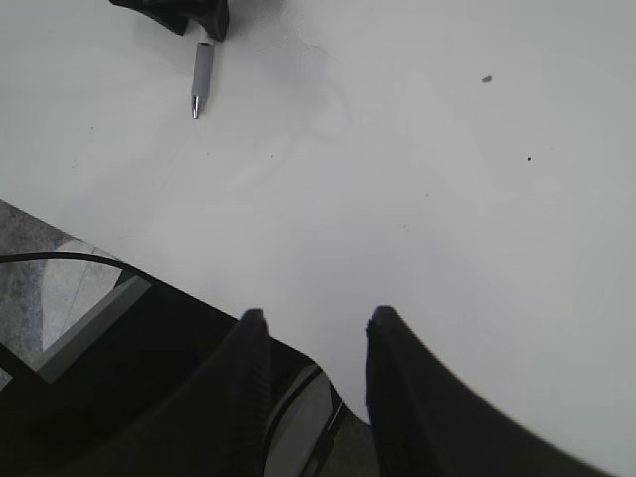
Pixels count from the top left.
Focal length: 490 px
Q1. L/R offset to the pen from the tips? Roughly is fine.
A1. Left by 3 inches.

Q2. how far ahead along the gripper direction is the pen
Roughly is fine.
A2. 11 inches.

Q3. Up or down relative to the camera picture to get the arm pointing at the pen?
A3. Up.

